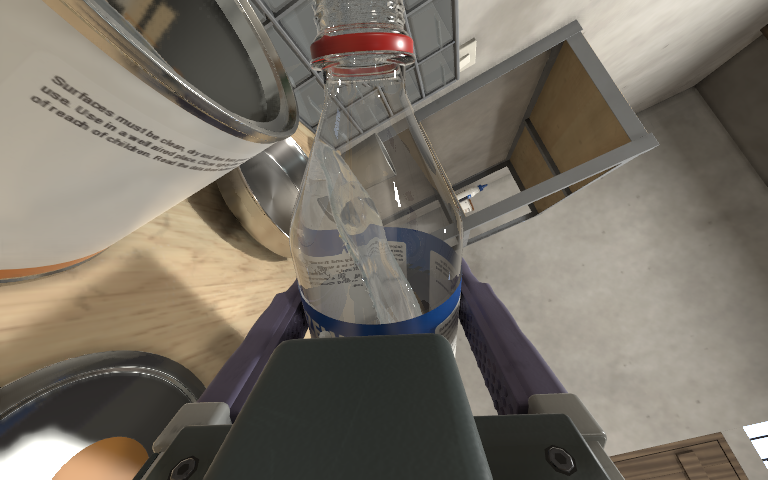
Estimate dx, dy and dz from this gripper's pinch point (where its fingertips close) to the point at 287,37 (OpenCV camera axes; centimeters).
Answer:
(-11.9, -26.8, 17.0)

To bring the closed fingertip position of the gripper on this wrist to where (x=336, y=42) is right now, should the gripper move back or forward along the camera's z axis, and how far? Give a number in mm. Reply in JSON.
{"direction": "back", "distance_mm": 94}

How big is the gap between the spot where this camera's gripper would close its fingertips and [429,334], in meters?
0.120

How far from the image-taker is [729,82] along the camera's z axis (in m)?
1.740

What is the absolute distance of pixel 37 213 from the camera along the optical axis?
0.249 ft

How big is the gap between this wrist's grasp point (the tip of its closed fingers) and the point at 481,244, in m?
2.248

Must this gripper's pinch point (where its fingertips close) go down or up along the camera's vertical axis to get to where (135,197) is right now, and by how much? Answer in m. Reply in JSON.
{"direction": "up", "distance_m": 0.032}

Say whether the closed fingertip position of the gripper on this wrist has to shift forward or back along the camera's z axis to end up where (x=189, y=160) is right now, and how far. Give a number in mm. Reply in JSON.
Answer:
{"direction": "back", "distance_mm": 88}

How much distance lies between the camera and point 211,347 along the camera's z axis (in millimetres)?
163

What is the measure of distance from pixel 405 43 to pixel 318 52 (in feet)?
0.083

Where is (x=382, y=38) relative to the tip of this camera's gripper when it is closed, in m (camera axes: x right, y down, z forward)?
(0.000, -0.073, -0.094)

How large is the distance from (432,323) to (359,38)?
91 mm

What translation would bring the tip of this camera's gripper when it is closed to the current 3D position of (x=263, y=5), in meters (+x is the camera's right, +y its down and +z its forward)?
(-0.130, -0.272, 0.128)

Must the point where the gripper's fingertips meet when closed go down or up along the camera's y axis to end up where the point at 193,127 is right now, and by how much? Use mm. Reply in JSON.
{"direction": "up", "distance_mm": 47}

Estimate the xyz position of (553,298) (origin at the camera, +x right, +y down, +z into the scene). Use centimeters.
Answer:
(129.8, 44.8, 209.3)

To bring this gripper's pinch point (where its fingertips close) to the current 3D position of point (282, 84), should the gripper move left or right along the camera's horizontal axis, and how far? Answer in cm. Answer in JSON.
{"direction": "left", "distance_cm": 4.7}

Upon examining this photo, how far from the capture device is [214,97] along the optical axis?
0.451ft

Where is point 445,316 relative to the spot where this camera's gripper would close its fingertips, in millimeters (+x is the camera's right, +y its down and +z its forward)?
(23, 11, -65)

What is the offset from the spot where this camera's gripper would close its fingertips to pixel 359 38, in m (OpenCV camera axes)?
(-0.006, -0.072, -0.095)
